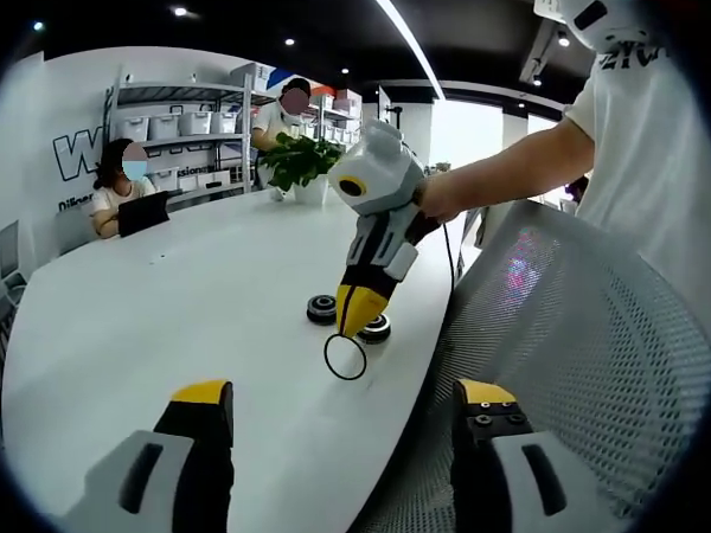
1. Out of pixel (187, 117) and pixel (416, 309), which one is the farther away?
Pixel (187, 117)
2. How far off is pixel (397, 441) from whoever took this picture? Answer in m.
Around 0.16 m
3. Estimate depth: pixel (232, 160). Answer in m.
Around 2.68 m
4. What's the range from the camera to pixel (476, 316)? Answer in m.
Around 0.29 m
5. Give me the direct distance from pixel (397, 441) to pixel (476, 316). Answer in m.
Around 0.19 m
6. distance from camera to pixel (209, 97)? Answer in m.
Around 1.99 m
